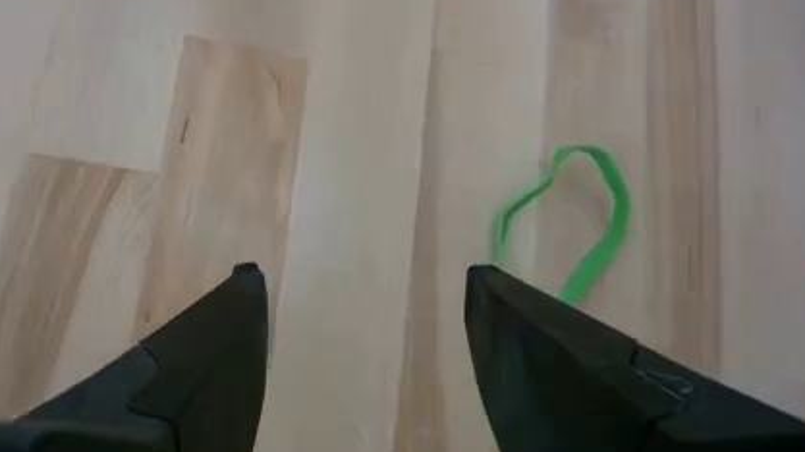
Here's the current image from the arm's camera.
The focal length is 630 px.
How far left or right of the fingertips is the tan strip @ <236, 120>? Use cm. Left 3.6 cm
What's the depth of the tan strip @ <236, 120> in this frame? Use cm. 20.9 cm
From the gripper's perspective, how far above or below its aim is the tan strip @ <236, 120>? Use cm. Up 0.3 cm
